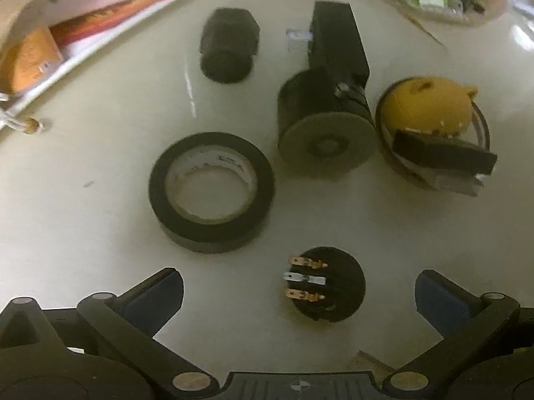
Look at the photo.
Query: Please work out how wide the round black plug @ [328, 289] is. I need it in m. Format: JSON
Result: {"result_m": 0.041}
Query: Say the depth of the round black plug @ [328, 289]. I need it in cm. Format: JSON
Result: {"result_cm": 18.1}
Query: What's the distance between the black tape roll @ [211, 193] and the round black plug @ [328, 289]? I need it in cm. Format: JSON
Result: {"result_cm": 9.4}
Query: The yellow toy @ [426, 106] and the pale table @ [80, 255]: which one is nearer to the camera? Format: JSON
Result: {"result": "pale table"}
